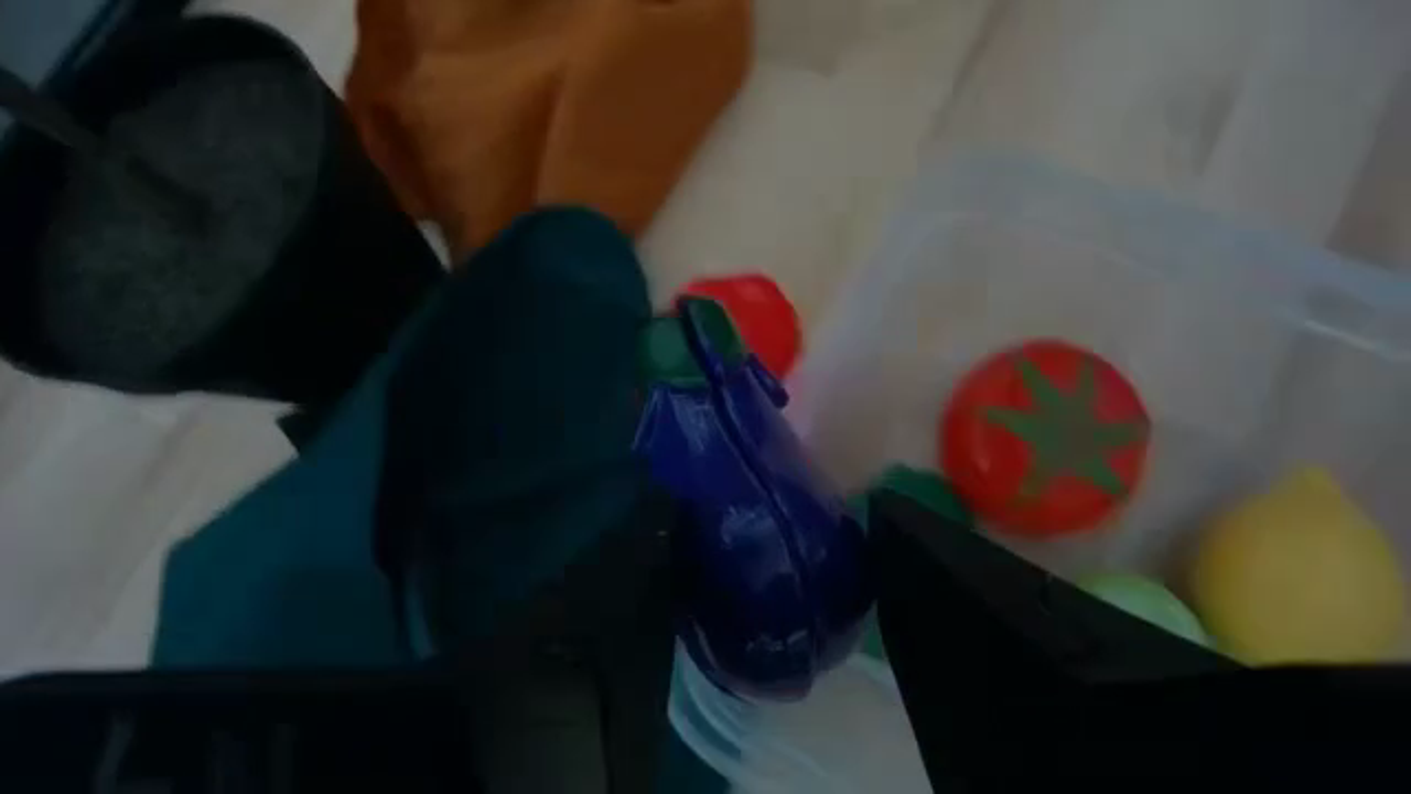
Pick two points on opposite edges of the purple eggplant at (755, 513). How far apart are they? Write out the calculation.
Real size: about 6.1 cm
Endpoints: (705, 299), (797, 694)
Size in the image = sqrt((797 - 705)^2 + (694 - 299)^2) = 406 px
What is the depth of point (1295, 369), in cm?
21.8
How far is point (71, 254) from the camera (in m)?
0.217
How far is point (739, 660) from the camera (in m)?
0.095
